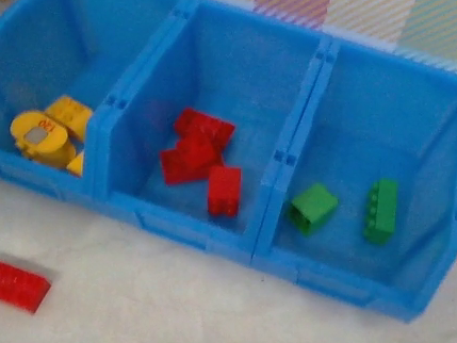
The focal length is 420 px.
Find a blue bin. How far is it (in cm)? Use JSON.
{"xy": [186, 230], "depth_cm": 37.5}
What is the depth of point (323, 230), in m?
0.440
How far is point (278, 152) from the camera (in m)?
0.347
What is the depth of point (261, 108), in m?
0.512
